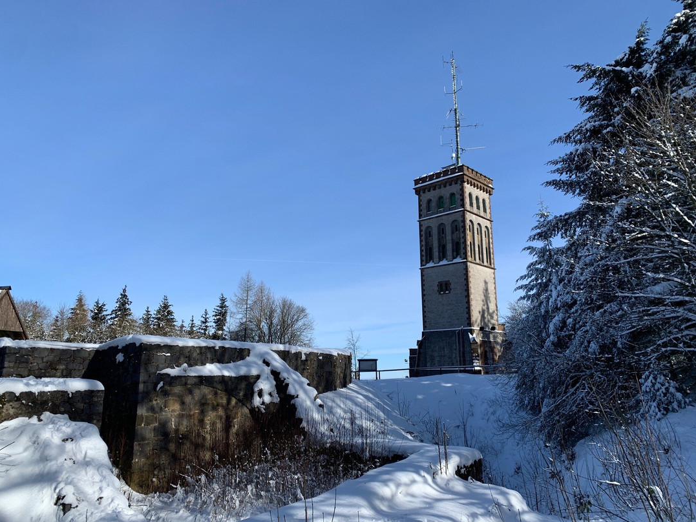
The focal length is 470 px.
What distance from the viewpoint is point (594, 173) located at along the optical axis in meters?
13.8

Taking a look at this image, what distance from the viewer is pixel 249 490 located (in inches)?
343

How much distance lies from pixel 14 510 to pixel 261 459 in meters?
4.80

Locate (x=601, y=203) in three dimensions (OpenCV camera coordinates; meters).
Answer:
(5.90, -1.33, 10.83)

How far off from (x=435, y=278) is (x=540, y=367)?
24.4 meters

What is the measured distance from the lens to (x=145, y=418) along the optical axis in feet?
32.0

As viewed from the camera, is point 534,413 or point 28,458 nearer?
point 28,458

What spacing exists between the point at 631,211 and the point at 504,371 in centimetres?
791

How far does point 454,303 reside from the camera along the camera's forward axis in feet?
118

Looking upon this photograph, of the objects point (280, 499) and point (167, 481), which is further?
point (167, 481)

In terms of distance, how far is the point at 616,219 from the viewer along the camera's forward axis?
1136cm

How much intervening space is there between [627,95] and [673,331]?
7016 mm

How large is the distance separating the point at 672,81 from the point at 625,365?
757 centimetres

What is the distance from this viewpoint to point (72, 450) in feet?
26.0

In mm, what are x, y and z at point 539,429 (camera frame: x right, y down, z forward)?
(5206, 4585, 12652)

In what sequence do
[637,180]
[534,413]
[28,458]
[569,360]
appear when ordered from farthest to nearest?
[534,413]
[569,360]
[637,180]
[28,458]

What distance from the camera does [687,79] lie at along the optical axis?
12178 mm

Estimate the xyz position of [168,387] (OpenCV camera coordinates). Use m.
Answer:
(-3.98, 2.80, 10.32)

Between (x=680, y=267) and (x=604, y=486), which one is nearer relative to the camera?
(x=604, y=486)

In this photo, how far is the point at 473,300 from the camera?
35600mm

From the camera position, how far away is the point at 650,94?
1078 centimetres

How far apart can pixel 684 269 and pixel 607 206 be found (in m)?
4.26

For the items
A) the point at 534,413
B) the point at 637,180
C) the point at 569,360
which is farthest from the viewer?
the point at 534,413
